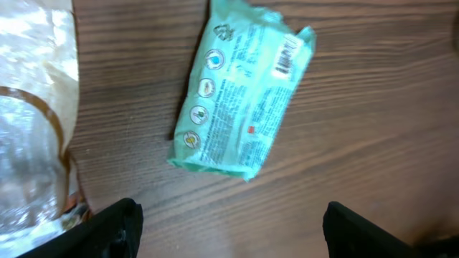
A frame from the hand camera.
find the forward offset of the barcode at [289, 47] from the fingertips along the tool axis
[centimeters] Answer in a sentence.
In the pointing direction, the distance still to close between the jaws and the barcode at [289, 47] is 9.5 cm.
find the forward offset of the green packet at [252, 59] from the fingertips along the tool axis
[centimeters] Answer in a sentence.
In the pointing direction, the distance still to close between the jaws and the green packet at [252, 59] is 8.6 cm.
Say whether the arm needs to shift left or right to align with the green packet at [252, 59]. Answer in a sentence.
Relative to my fingers, the green packet at [252, 59] is on my right.
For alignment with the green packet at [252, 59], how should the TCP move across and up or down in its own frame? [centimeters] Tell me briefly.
Go 1.5 cm right and 4.6 cm up.
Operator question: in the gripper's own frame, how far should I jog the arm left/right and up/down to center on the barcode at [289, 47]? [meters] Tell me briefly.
You'd move 0.041 m right and 0.053 m up.
